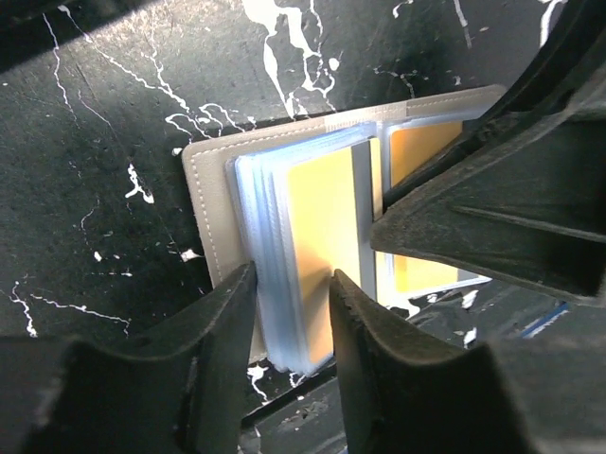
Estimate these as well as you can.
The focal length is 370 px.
> What's the range from the camera to pixel (136, 18) (m)?
0.121 metres
> Which is closer to the camera if you compare pixel (235, 255) and pixel (552, 143)?
Pixel (552, 143)
> Pixel (235, 255) and pixel (482, 108): distance (m)?
0.142 metres
> What's the depth to pixel (482, 108) (m)?
0.185 metres
